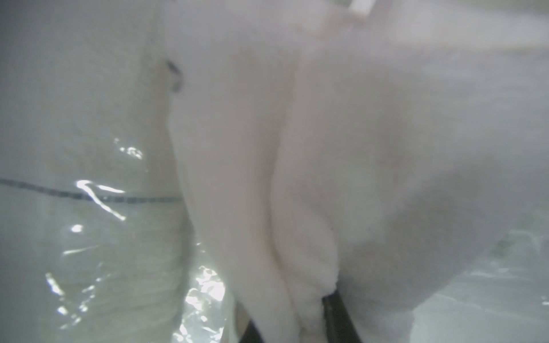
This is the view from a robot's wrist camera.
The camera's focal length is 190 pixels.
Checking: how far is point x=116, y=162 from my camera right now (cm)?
Roughly 8.7 cm from the viewpoint.
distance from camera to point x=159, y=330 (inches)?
It's roughly 3.8 in from the lens.
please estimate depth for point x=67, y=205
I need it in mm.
That's 85 mm.
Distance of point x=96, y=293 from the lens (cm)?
Close to 8.9 cm.
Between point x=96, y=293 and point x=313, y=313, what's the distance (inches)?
Around 3.9 in, point to point.
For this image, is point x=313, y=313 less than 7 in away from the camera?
Yes
